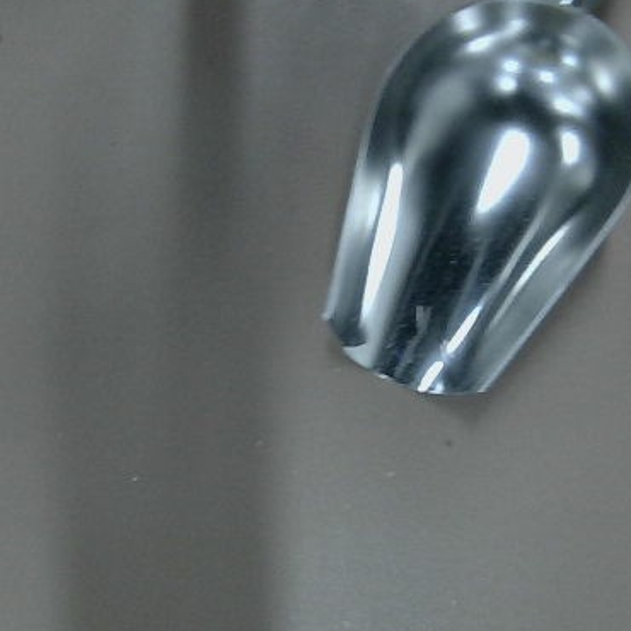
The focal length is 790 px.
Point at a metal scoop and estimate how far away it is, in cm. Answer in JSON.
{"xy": [503, 147], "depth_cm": 28.5}
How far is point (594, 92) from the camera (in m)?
0.281
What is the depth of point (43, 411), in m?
0.328
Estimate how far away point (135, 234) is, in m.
0.324
